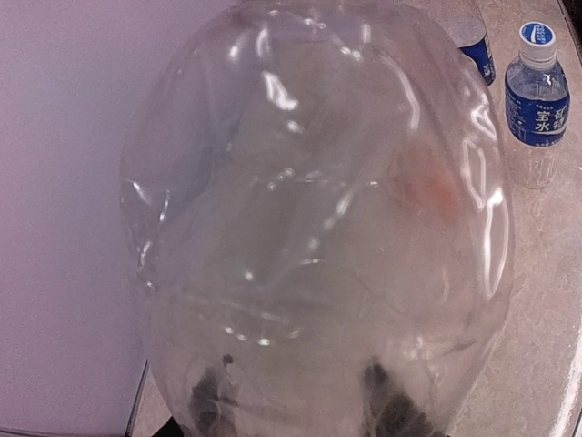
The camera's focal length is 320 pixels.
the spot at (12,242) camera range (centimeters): 40.1
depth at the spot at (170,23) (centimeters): 59.2
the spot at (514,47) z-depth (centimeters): 38.0
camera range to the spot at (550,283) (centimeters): 26.4
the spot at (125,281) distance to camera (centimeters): 58.4
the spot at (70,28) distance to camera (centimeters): 42.6
